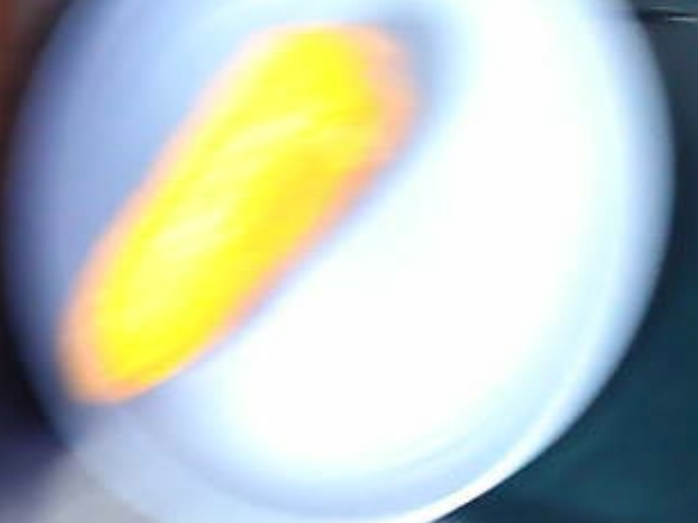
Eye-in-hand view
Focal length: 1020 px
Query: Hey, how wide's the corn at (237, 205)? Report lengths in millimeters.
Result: roughly 47 millimeters
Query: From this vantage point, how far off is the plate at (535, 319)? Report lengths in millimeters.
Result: roughly 280 millimeters
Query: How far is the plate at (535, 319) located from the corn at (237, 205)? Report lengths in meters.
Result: roughly 0.087 meters
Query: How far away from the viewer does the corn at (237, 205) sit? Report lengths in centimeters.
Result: roughly 28.1 centimeters
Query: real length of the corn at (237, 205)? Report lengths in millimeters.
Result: roughly 139 millimeters
